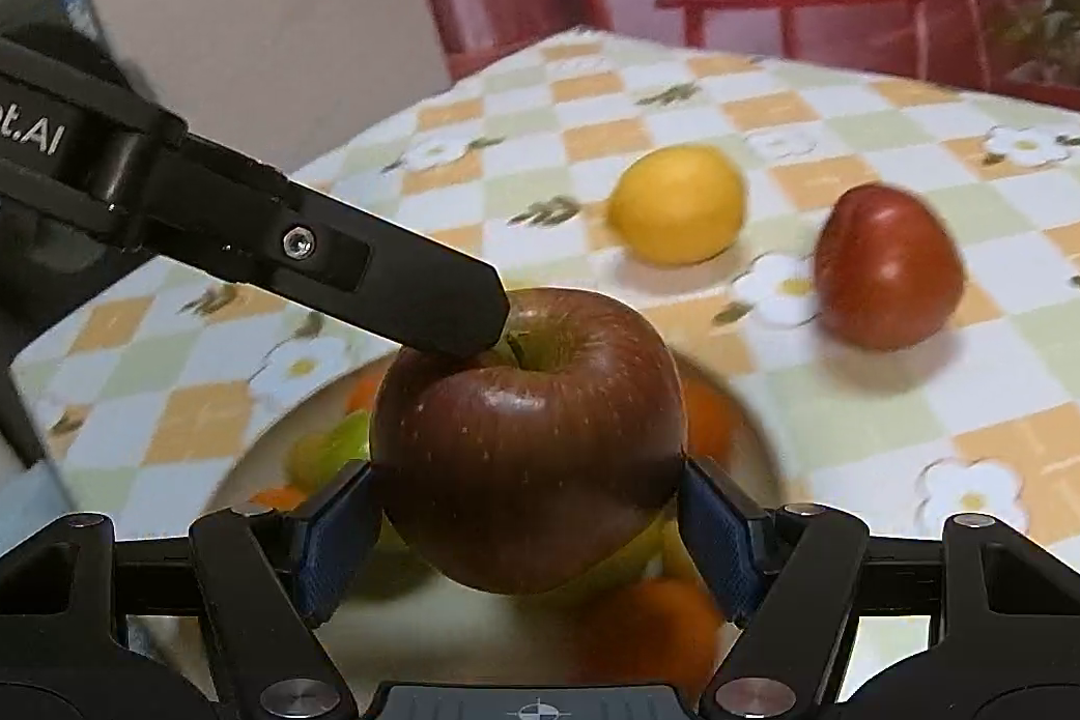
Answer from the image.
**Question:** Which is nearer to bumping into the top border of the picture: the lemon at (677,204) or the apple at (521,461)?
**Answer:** The lemon

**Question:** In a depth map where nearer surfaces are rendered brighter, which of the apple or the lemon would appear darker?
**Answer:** The lemon

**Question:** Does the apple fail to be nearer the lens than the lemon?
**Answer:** No

